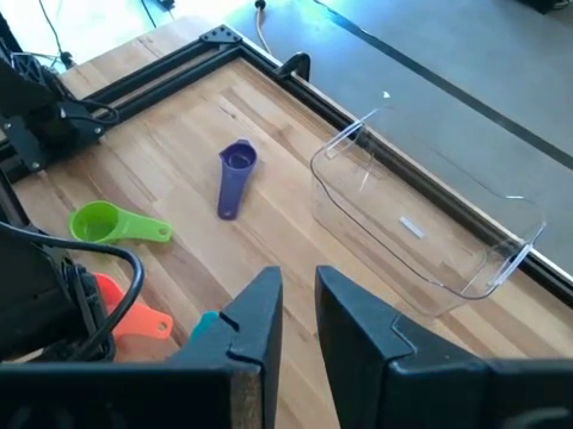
**Question:** I need the actual distance from the surface at (259, 349) to the surface at (168, 168), not the on-screen one.
**Answer:** My estimate is 581 millimeters.

**Question:** How distant is the surface at (363, 397) from the surface at (270, 200)?
**Answer:** Estimated: 517 millimeters.

**Question:** Tell me if the surface at (363, 397) is farther away than the surface at (84, 105). Return a boolean.
**Answer:** false

**Question:** Less than 270 millimeters from the camera: is that where the surface at (270, 200) is? Return a boolean.
**Answer:** false

**Question:** Estimate the true distance between the surface at (85, 132) and the surface at (62, 94).
**Answer:** About 65 millimeters.

**Question:** Range to the surface at (85, 132)?
**Answer:** 602 millimeters from the camera.

**Question:** What is the depth value of the surface at (168, 168)?
**Answer:** Looks like 605 millimeters.

**Question:** What's the depth of the surface at (259, 349) in this frame?
**Answer:** Its depth is about 61 millimeters.

